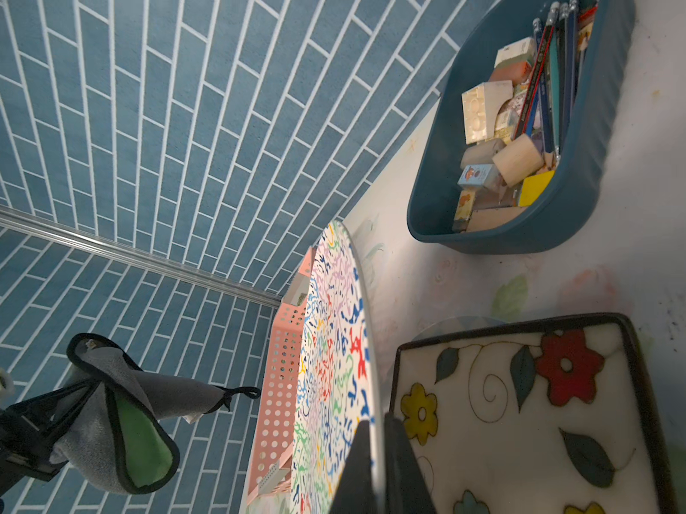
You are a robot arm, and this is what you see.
Given the spot at x=682, y=390 and the spot at x=271, y=206, return the one farther from the camera.
Answer:
The spot at x=271, y=206 is further away.
Is the spot at x=212, y=354 more distant from the camera than 1200 mm? Reply YES or NO.
Answer:
NO
the depth at the spot at x=131, y=242? Answer in mm. No need to be exact.
Answer:
It's about 874 mm away.
What depth does the camera see the spot at x=76, y=158 at? Answer in mm. No need to be exact.
Answer:
The camera is 675 mm from the spot at x=76, y=158.
Estimate how far from the lens the spot at x=515, y=408 is. Answer in mm. No need to be exact.
Answer:
Roughly 178 mm from the viewpoint.
What depth does the camera see the spot at x=135, y=287 at? Answer in mm. No need to be exact.
Answer:
Somewhere near 852 mm.
Straight-line distance, the spot at x=76, y=158 to the spot at x=212, y=354? Answer in mm. No need to be exact.
Answer:
Close to 524 mm.
What's the length of the vector from the spot at x=682, y=390 to the spot at x=131, y=242? Answer in mm. No need to be exact.
Answer:
The distance is about 1067 mm.
